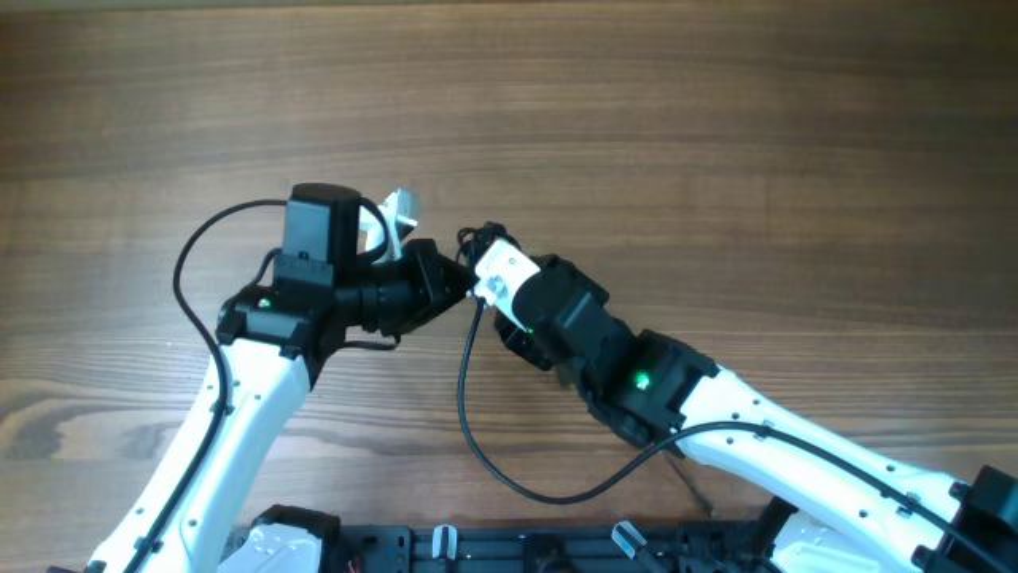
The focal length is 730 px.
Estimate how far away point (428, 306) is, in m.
0.659
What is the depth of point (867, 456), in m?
0.458
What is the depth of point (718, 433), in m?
0.507
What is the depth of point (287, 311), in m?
0.550
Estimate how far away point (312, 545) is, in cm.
66.2
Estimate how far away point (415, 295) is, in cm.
67.3
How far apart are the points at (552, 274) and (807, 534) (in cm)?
32.5
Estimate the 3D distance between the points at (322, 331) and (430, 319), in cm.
15.9
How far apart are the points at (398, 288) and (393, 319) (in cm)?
3.2
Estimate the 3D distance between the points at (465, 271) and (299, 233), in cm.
20.6
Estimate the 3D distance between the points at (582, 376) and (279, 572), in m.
0.301
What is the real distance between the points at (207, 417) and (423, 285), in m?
0.233
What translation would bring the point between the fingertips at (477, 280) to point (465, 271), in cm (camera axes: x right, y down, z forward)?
-1.2, -1.0, -1.5
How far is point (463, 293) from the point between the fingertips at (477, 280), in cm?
3.5
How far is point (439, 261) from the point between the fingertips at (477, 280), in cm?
6.0
